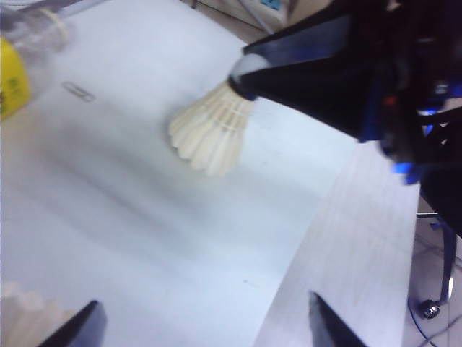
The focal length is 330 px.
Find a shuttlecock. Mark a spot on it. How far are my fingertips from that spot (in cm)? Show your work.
Where the fingertips would meet: pixel (205, 305), depth ~ 9.5 cm
Shuttlecock: pixel (206, 130), depth ~ 25.2 cm
Forward = object depth - fingertip depth = 25.2 - 9.5 = 15.7 cm
Right of the fingertips ~ -1.5 cm
Down from the fingertips ~ -7.2 cm
Total distance = sqrt(forward**2 + right**2 + down**2) = sqrt(15.7**2 + (-1.5)**2 + (-7.2)**2) = 17.3 cm
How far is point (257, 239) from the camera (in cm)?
26.0
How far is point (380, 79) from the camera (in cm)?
16.8
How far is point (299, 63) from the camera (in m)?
0.197
